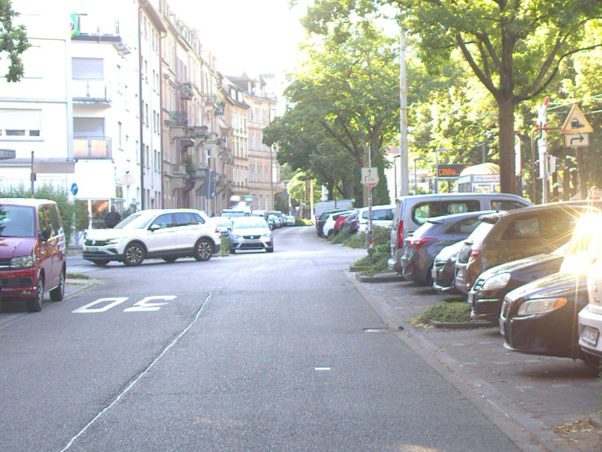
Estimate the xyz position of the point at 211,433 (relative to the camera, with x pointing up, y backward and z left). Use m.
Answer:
(-1.40, -10.83, 0.61)

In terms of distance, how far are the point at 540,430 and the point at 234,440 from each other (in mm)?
2155

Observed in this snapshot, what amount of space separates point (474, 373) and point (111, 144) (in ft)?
215

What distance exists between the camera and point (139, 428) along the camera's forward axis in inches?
439

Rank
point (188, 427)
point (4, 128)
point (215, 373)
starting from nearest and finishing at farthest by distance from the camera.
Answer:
point (188, 427) < point (215, 373) < point (4, 128)

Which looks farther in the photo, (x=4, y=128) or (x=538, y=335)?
(x=4, y=128)

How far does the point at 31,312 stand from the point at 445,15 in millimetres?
11127

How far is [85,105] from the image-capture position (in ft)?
245

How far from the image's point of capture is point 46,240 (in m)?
27.4

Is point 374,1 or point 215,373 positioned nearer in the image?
point 215,373

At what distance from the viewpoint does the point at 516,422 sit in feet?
37.6

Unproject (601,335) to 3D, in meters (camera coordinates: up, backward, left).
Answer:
(-0.85, -12.32, -2.33)

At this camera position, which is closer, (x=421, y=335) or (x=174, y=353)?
(x=174, y=353)

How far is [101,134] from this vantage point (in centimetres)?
7959

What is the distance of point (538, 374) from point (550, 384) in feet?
2.82

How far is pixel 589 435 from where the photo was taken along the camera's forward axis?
34.6 feet

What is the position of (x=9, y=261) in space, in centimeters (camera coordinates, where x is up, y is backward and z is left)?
(-55, -2487, 458)

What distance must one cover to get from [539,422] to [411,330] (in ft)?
34.3

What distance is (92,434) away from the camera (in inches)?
426

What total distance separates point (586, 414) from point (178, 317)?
43.5ft

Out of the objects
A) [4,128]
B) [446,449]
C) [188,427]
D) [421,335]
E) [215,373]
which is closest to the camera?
[446,449]

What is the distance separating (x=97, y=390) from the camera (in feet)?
46.2

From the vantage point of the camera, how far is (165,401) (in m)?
13.1
